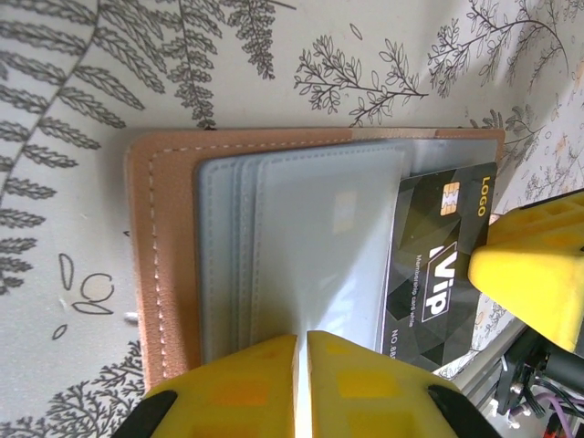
1. Move the end effector until it points at the black card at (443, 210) — how far in each direction, sideways and vertical? Report lengths in metres. A rough figure will do. Format: JSON Use signs: + is right and up.
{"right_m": 0.05, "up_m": 0.02}
2. Am I, at my fingertips, closer than 0.016m to the wallet? Format: JSON
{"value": false}
3. Going 0.08m along the direction the fingers point: short of the black card still? Format: JSON
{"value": false}
